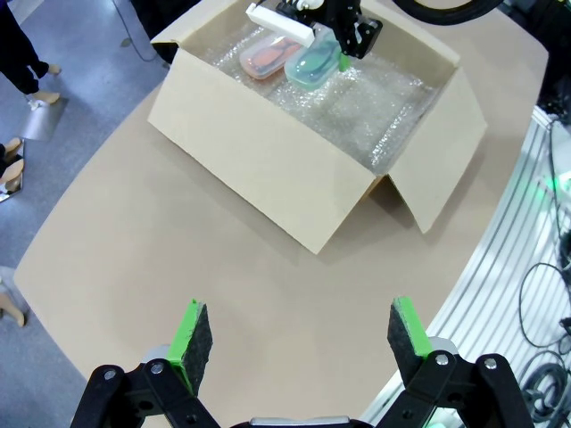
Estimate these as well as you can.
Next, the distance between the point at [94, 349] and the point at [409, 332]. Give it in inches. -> 19.2 in.
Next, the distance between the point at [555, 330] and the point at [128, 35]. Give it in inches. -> 92.0 in.
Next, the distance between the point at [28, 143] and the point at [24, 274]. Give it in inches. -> 58.8 in.
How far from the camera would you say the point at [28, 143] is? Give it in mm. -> 1405 mm.
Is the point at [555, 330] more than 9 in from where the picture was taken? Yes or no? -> Yes.
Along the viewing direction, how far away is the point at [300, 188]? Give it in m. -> 0.406 m.
